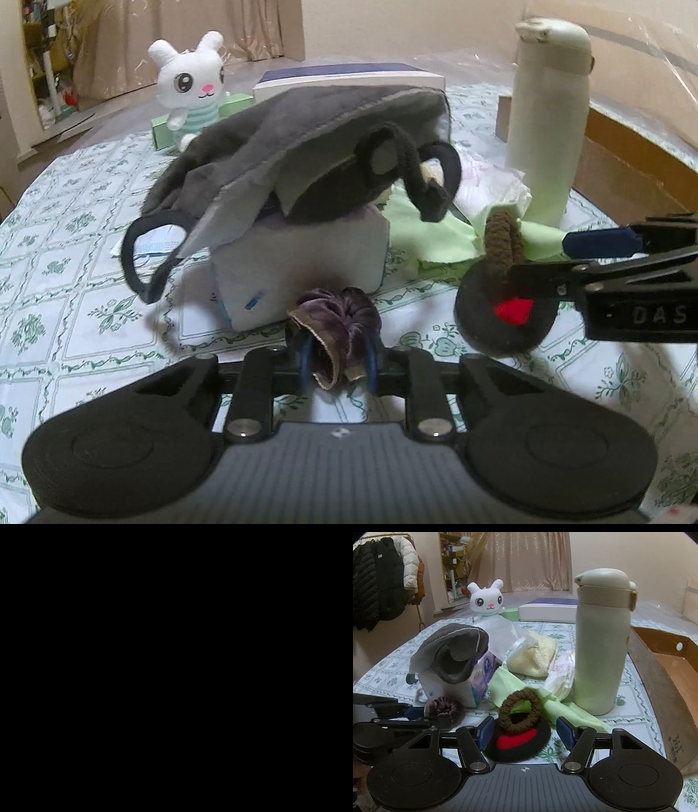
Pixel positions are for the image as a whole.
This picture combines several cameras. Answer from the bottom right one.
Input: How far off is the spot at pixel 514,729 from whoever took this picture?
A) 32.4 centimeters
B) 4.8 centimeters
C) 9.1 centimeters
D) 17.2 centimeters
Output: D) 17.2 centimeters
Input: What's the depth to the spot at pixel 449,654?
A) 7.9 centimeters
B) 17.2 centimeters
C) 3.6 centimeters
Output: B) 17.2 centimeters
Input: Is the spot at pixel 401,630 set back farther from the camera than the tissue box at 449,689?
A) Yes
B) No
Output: A) Yes
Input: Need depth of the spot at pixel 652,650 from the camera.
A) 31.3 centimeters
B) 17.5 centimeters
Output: A) 31.3 centimeters
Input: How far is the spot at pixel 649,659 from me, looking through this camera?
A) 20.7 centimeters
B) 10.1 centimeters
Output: A) 20.7 centimeters
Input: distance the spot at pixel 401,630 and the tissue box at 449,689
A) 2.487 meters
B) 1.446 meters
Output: B) 1.446 meters
